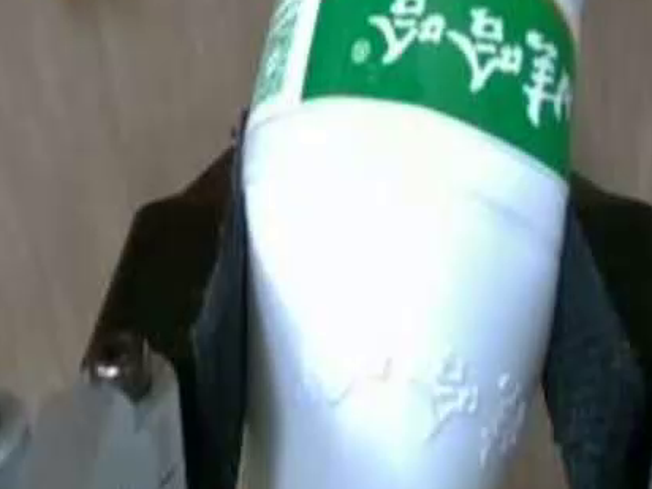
depth of point (57, 163)

23.0cm.

Roughly how far is point (450, 60) from point (371, 178) in the actual scene?

1.6cm.

What's the distance from my viewpoint to point (565, 209)?

10.9cm.

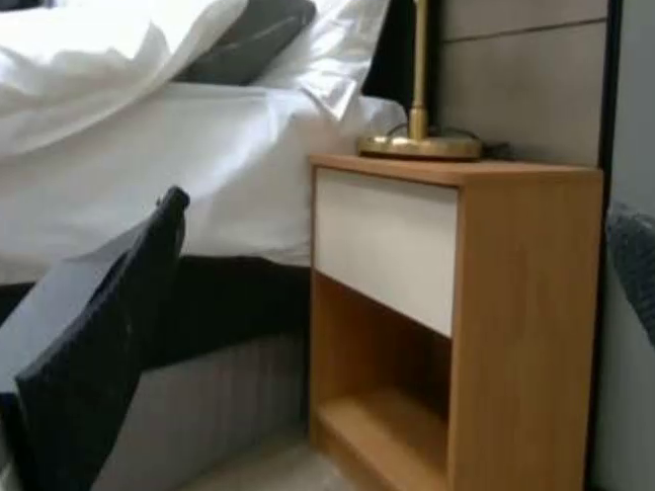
depth of point (391, 323)

103.6cm.

Roughly how far is point (391, 323) from point (285, 128) in the actual scene?

38.9cm.

What's the distance from my viewpoint to point (305, 29)?

97.7cm.

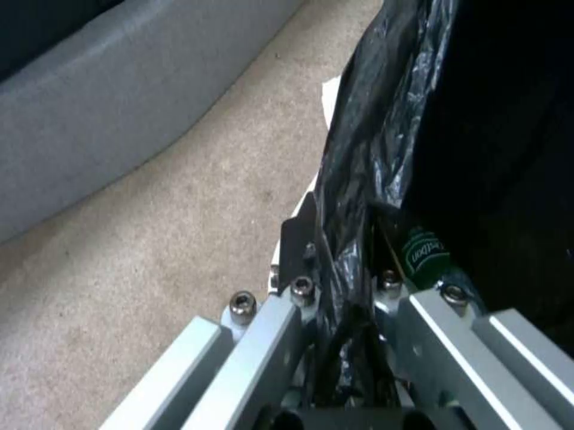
depth of point (292, 24)

64.5cm.

Roughly how far is point (164, 73) from point (292, 24) in the actual scene?

31.8cm.

What's the distance from my viewpoint to point (280, 208)?

44.2cm.

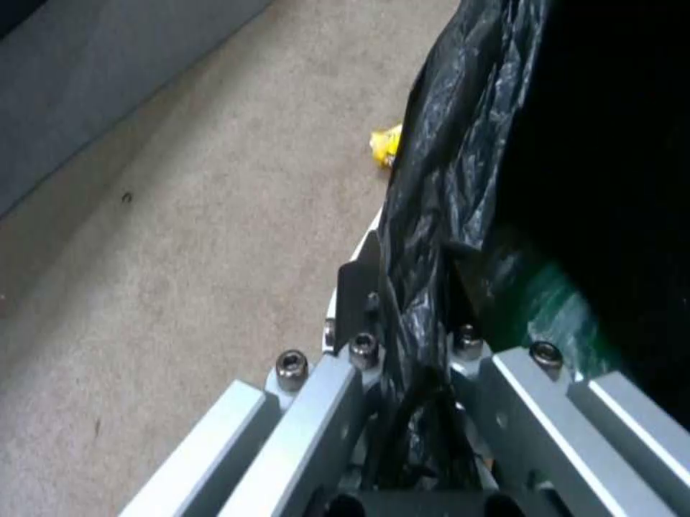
depth of point (298, 103)

56.8cm.

Roughly how far is point (287, 81) from point (146, 251) in the actual scene?

30.2cm.

What's the distance from my viewpoint to point (65, 332)?

47.8cm.

